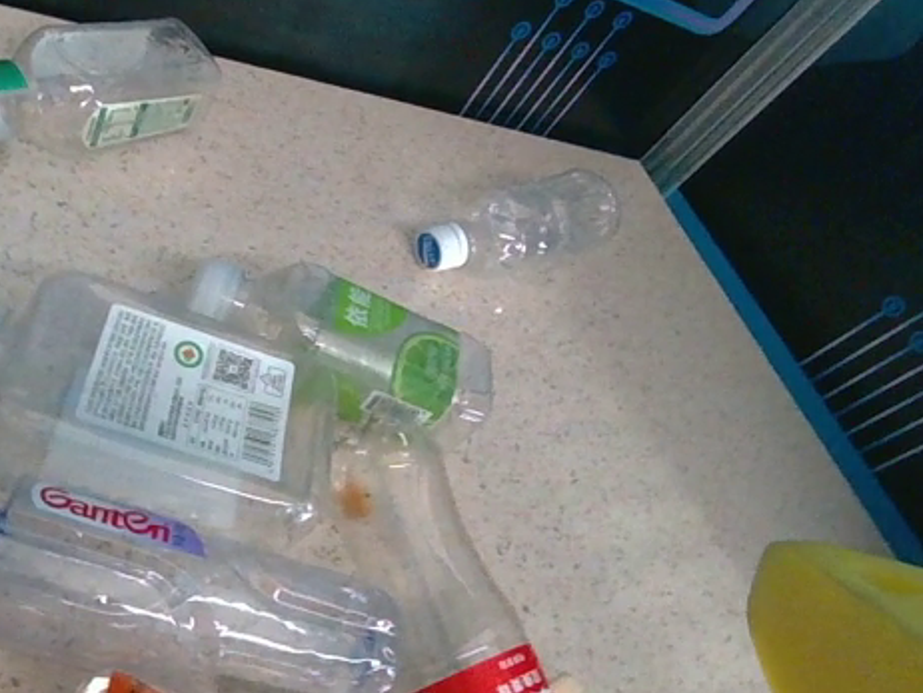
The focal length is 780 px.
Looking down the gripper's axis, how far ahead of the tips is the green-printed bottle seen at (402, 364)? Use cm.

26.1 cm

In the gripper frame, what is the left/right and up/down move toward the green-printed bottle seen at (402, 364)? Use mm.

17 mm to the right, 134 mm down

